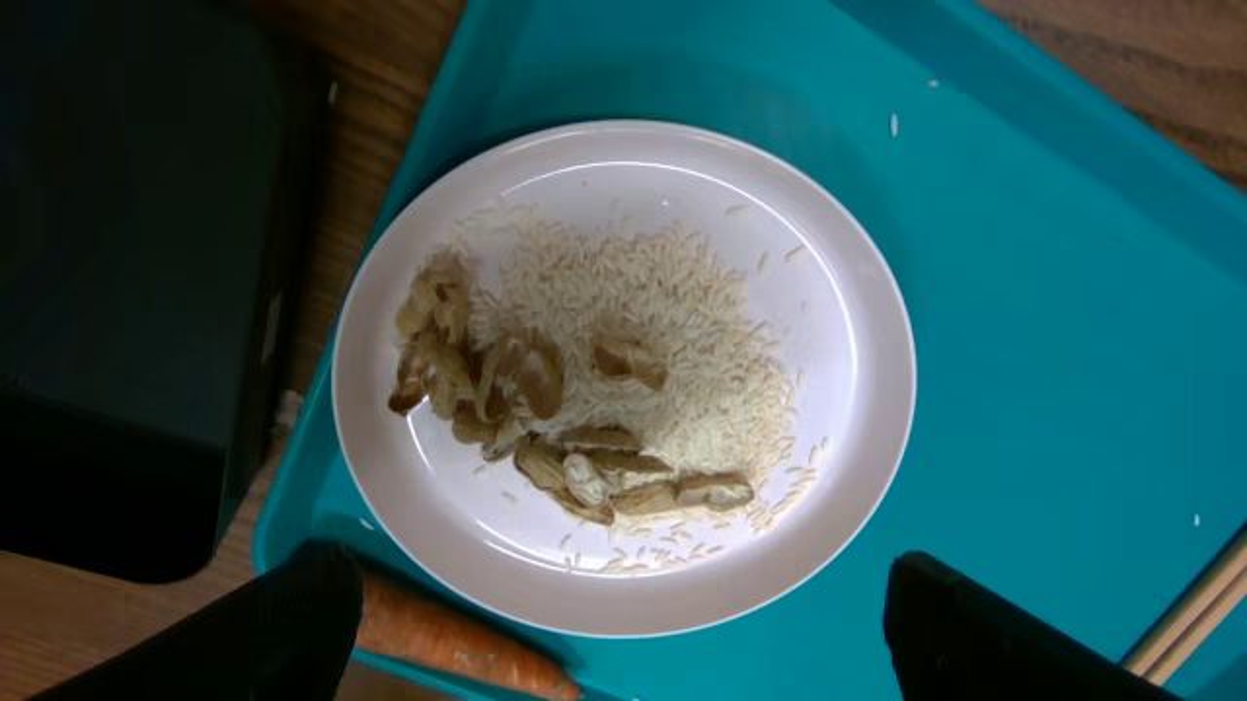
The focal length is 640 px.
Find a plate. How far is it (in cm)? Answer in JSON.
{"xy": [647, 174], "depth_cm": 18.8}
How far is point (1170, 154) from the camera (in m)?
0.182
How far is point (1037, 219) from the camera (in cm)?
20.1
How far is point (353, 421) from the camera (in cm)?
20.5
